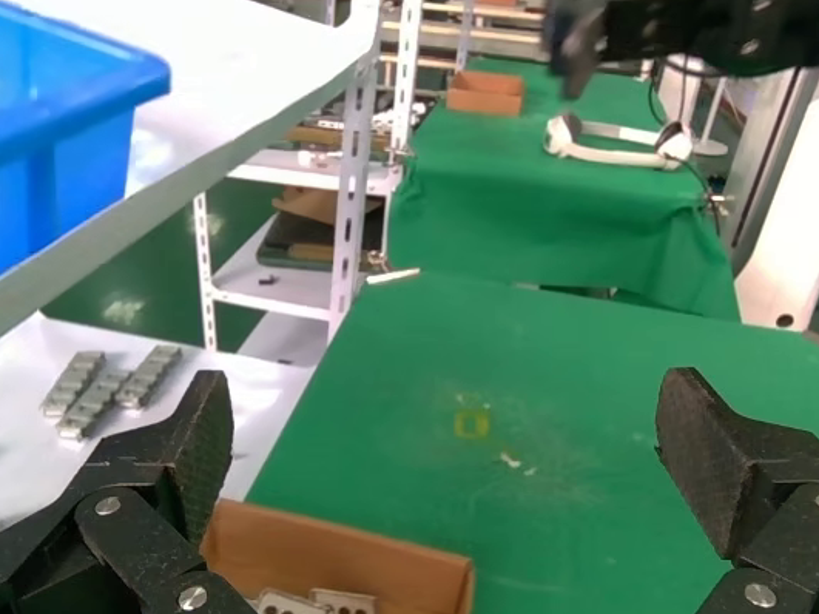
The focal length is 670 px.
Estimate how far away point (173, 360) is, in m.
0.858
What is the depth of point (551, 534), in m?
0.522
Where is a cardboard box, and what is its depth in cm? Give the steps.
Location: (483, 91)
Opposite edges: (450, 89), (522, 97)
Span in the image = √((522 − 450)² + (97 − 89)²) = 72 px
True span ≈ 18.1 cm
Depth = focal length × true span / span in the image = 670 × 18.1 / 72 = 168.4 cm
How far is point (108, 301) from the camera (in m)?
2.196
